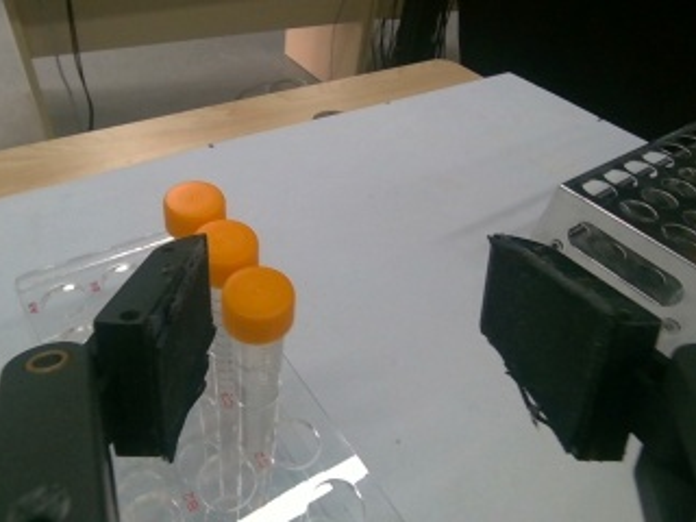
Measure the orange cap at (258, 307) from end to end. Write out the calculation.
Physical size ≈ 2.1 cm
Edge pixels: (258, 268), (258, 342)
Size in the image = 342 - 268 = 74 px
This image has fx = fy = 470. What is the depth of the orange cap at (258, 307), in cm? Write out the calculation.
Depth = focal length · physical size / size in the image = 470 · 2.1 / 74 = 13.3 cm
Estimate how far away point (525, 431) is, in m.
0.240
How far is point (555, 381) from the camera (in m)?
0.079
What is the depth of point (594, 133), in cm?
47.8
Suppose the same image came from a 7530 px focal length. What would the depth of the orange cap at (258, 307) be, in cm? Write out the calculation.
Depth = focal length · physical size / size in the image = 7530 · 2.1 / 74 = 213.7 cm
